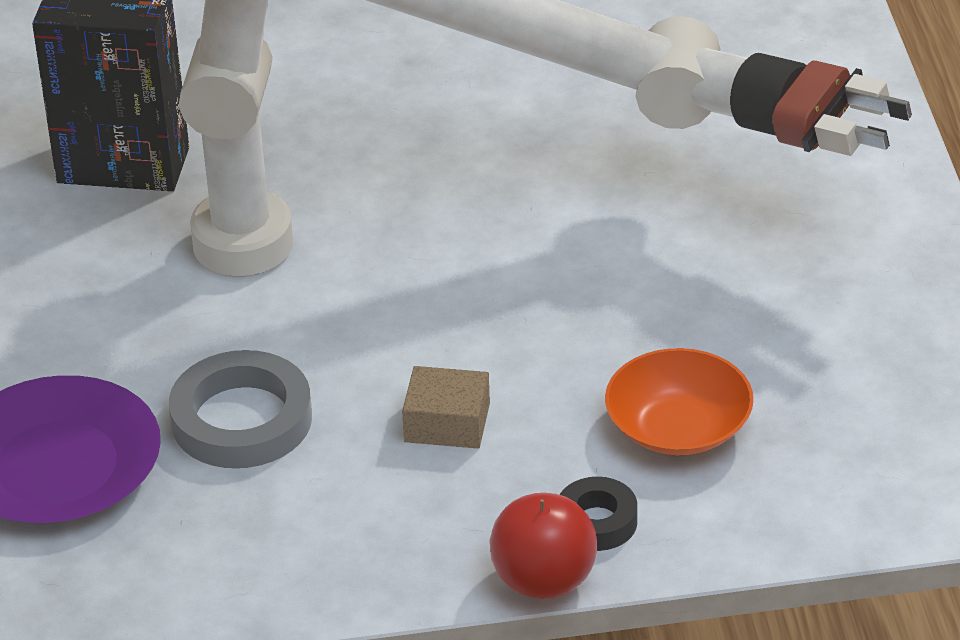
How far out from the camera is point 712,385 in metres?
2.653

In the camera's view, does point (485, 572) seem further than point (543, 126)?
No

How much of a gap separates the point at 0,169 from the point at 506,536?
0.699 m

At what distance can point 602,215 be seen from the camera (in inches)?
111.75

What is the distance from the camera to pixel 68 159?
9.430 feet

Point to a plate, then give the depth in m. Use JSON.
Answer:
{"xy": [71, 447], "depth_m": 2.636}

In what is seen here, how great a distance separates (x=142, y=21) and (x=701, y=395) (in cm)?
57.2

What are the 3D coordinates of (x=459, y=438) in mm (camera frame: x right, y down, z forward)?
(-16, 95, 2620)

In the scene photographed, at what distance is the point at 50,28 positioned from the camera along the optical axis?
9.121ft

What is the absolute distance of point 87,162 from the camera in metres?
2.873

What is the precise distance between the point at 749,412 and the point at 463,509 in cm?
24.0

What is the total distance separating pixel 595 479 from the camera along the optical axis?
101.10 inches

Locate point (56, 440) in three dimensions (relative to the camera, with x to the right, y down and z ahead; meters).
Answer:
(-0.341, 0.097, 2.643)

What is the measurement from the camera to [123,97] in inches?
110.95

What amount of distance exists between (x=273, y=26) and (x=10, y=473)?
0.621 metres

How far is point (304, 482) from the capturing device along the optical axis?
8.541 ft

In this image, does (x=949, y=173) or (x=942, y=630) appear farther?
(x=942, y=630)

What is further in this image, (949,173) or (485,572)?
(949,173)
